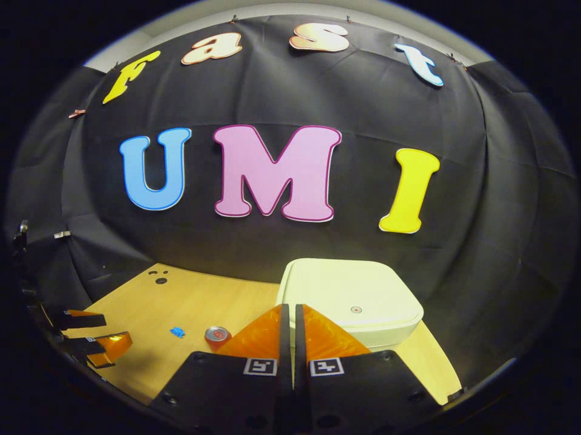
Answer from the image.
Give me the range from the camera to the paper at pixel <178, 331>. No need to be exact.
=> 40cm.
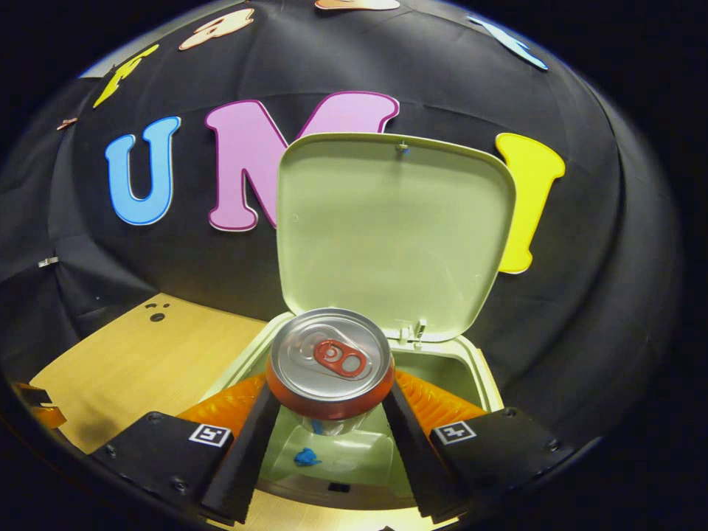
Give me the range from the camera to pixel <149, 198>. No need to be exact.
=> 40cm.
